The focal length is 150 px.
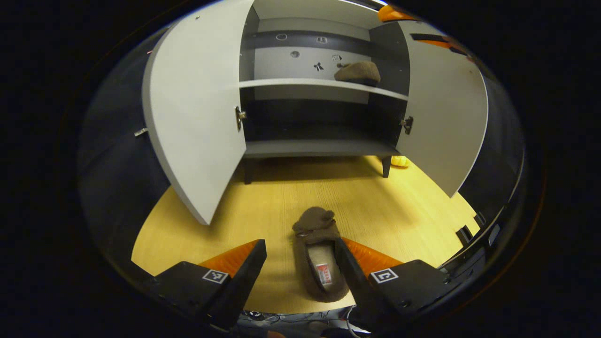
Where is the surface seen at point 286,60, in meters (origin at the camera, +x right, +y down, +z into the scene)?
(-0.057, -0.496, 0.437)

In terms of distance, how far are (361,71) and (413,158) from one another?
296 mm

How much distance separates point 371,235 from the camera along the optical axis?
0.942ft

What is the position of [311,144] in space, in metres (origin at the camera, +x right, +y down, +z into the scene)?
(0.027, -0.083, 0.407)

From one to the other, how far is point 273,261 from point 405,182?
1.677 feet

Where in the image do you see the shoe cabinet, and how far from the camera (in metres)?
(319, 149), 0.384 metres

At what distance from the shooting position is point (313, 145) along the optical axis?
0.40m

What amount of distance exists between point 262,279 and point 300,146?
1.216 ft

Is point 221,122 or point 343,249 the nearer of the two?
point 343,249

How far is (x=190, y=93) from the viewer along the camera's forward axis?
12.2 centimetres

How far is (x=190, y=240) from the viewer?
0.25 metres

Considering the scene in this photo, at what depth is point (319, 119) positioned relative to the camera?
1.973ft

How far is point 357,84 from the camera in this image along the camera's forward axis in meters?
0.28

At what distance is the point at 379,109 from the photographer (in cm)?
47.2

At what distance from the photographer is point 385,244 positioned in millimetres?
262

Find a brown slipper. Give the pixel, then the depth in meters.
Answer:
(358,72), 0.281 meters

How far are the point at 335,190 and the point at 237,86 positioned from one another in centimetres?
40.9

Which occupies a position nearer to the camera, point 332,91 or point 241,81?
point 241,81

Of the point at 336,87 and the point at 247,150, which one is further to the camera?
the point at 336,87
